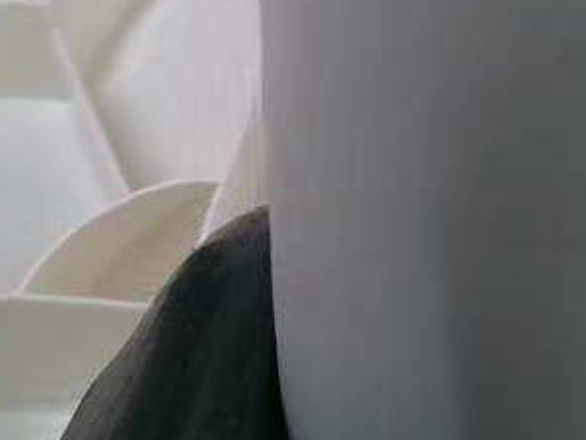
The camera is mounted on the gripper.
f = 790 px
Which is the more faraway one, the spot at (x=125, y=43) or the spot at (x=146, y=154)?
The spot at (x=125, y=43) is the farther one.
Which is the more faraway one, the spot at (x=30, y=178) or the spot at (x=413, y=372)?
The spot at (x=30, y=178) is the farther one.
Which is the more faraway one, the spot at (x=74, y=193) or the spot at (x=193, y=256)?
The spot at (x=74, y=193) is the farther one.
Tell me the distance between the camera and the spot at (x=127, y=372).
Roughly 65 mm from the viewpoint.
